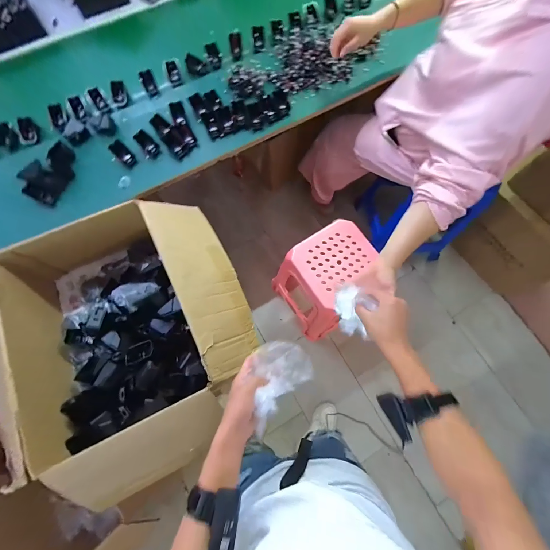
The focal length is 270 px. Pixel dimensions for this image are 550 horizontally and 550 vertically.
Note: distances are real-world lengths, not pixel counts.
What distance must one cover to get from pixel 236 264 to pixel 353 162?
2.531 ft

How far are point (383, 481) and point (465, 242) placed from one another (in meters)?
1.21

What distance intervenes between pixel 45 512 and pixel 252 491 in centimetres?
107.9

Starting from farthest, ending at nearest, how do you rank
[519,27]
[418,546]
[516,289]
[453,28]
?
[516,289]
[418,546]
[453,28]
[519,27]

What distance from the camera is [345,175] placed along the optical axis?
130.7 cm

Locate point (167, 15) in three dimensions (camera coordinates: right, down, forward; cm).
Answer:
(-41.5, -100.0, 104.2)

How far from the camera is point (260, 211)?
1556 mm

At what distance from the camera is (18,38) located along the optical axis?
88.2 centimetres

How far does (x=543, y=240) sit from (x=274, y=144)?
1.28 m

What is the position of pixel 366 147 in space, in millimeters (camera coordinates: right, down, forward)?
(333, -463, 987)

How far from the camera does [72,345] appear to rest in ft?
2.40

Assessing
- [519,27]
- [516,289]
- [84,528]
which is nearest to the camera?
[519,27]

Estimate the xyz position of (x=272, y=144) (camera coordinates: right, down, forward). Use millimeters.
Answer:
(-11, -691, 1438)

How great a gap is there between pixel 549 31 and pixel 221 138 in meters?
0.74

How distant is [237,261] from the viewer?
1468 millimetres

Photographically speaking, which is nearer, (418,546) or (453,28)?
(453,28)

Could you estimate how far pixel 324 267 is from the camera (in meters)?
0.98

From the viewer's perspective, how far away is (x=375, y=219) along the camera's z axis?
4.362 feet

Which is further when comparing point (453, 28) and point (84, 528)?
point (84, 528)

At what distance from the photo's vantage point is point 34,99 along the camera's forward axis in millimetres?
1046

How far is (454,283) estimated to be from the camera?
52.34 inches

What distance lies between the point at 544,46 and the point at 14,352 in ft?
4.57
